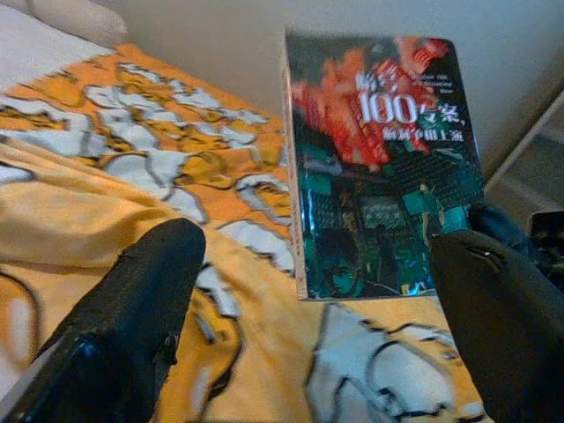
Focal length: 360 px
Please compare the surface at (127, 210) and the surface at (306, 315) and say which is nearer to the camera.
the surface at (127, 210)

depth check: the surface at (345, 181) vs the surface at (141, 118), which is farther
the surface at (141, 118)

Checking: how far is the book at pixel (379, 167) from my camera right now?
about 25.3 centimeters

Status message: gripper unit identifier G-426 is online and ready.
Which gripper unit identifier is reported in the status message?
The reported gripper unit identifier is G-426.

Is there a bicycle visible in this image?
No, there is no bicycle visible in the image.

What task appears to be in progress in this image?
The gripper appears to be handling a book above a bed or similar fabric-covered surface.

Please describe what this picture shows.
The picture shows a book with a dark green and red cover bearing the number 100, positioned near two dark gripper fingers, with orange, yellow and white patterned fabric behind it.

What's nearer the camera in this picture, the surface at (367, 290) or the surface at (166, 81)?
the surface at (367, 290)

